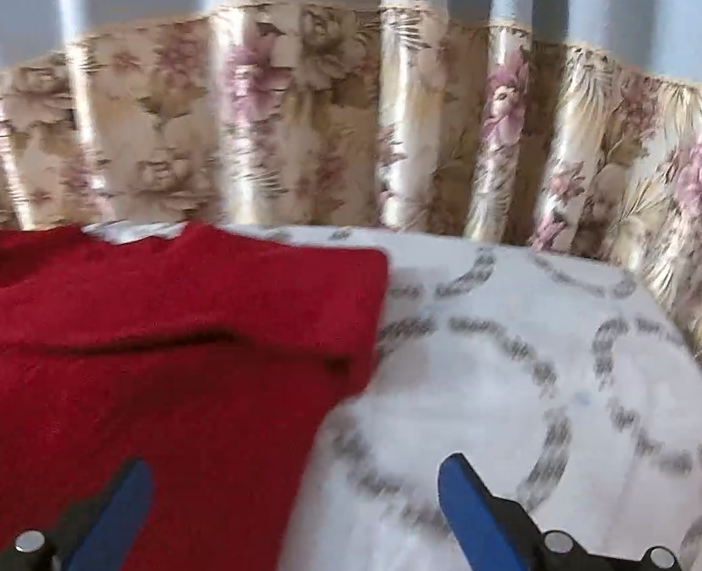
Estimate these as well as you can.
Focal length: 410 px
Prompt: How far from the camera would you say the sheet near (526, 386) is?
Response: About 26.0 centimetres

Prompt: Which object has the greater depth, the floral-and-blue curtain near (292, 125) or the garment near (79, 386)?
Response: The floral-and-blue curtain

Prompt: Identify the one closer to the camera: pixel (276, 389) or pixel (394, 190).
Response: Pixel (276, 389)

